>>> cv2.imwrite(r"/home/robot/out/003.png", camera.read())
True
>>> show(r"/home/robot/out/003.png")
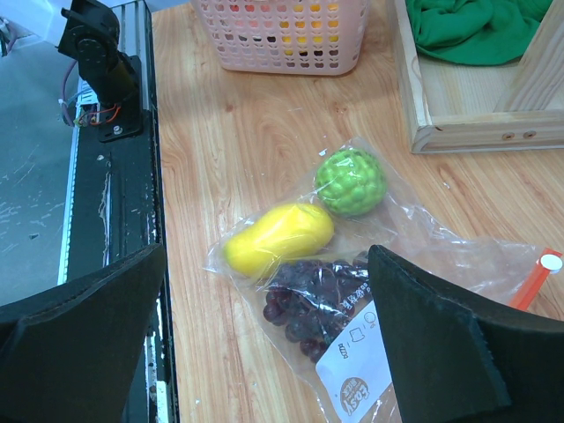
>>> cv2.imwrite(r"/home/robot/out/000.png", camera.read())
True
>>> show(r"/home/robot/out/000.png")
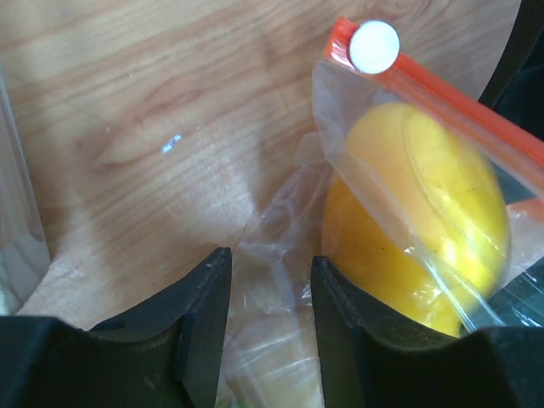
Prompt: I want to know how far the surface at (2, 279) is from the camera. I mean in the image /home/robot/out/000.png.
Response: Somewhere near 8.2 cm.

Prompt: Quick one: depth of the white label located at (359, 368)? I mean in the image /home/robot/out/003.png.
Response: Roughly 26.2 cm from the viewpoint.

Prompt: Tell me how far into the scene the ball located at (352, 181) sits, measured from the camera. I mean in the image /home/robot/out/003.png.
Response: Maybe 35.4 cm.

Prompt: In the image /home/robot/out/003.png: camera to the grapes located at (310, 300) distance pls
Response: About 29.8 cm.

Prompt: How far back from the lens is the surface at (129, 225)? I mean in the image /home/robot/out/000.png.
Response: Looks like 13.9 cm.

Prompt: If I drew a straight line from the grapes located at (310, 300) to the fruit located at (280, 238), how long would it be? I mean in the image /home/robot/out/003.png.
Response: approx 7.5 cm

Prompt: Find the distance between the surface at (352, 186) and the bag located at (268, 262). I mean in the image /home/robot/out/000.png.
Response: Somewhere around 5.2 cm.

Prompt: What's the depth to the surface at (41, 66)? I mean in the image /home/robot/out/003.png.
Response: Close to 66.4 cm.

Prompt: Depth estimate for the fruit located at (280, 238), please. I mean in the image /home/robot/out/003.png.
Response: Maybe 34.7 cm.

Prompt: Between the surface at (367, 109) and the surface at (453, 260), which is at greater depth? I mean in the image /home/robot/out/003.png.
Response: The farther one is the surface at (367, 109).

